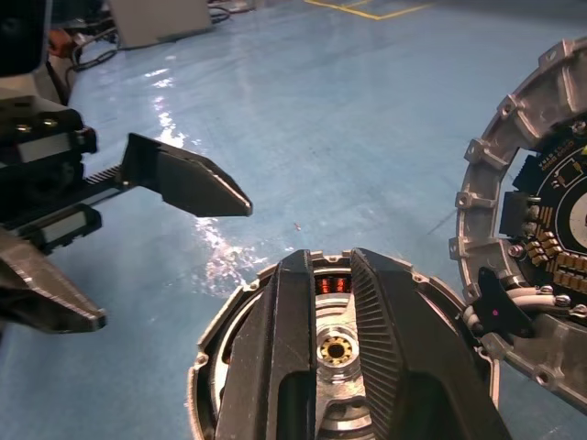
Depth-wise, of pixel x=178, y=328 and pixel x=193, y=267, the nearer is pixel x=178, y=328.
The depth offset of pixel x=314, y=82 relative to the rotor at x=334, y=349 is 297 millimeters.
From where the picture was taken, pixel x=65, y=145 is about 148 millimeters away.
The lid at x=542, y=238 lies at roughly 102 millimeters from the camera.
From the lid at x=542, y=238 to the rotor at x=334, y=349 it is 69 millimeters.
The camera depth at pixel x=63, y=290 is 104 millimeters.
